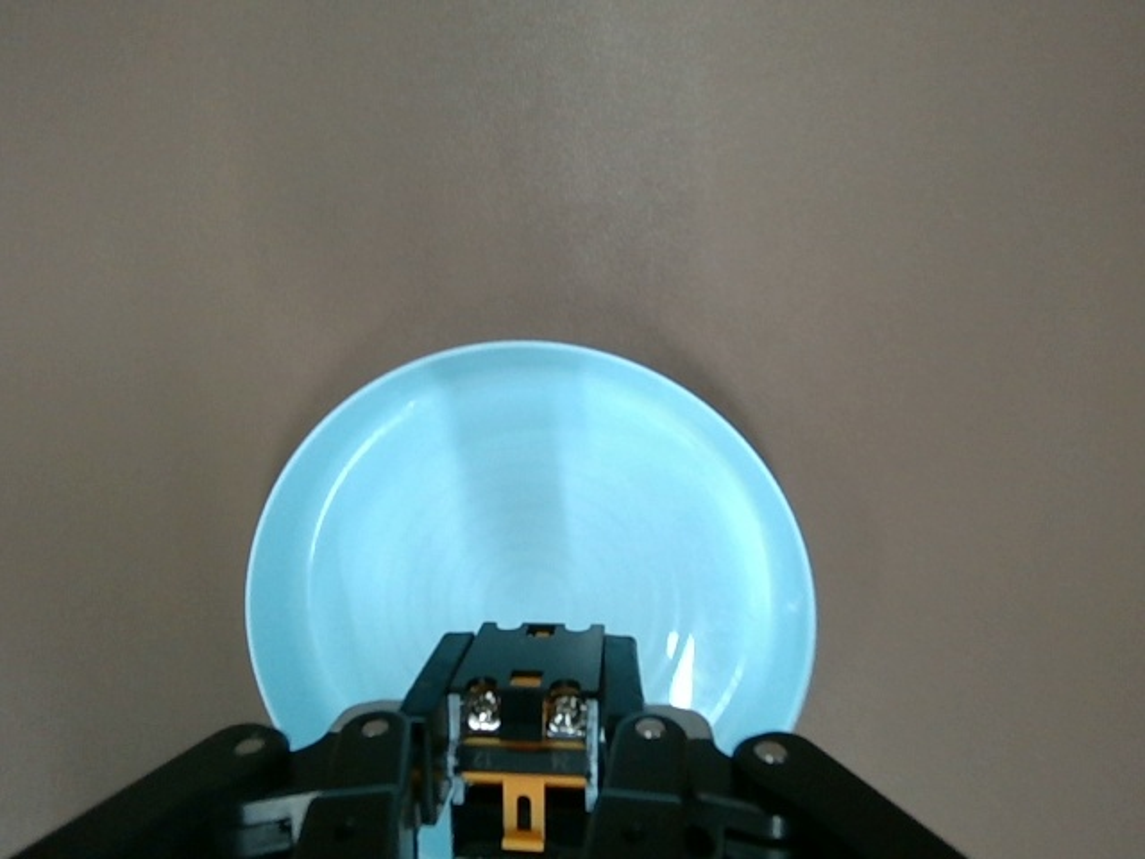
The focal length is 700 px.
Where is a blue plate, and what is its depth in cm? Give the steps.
Location: (510, 484)
Endpoints: (255, 544), (804, 546)
Size in the image = √((804 - 255)² + (546 - 544)²) = 549 px
True size ≈ 17.8 cm
Distance = focal length × true size / size in the image = 700 × 17.8 / 549 = 22.7 cm
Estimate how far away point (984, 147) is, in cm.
21.8
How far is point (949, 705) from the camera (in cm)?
24.6
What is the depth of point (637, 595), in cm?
23.8
